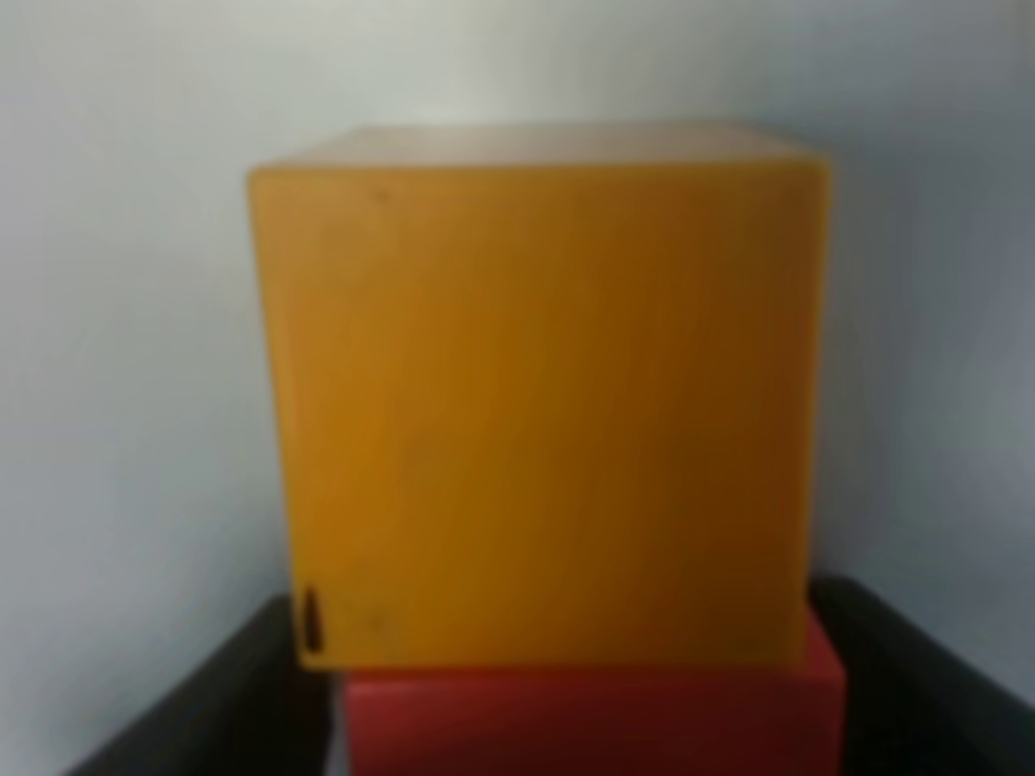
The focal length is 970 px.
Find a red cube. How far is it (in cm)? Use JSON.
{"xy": [589, 712], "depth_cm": 9.1}
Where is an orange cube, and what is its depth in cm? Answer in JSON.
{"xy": [540, 403], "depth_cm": 8.2}
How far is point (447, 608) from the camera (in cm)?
8.9
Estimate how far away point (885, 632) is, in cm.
10.0
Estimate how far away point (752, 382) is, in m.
0.081
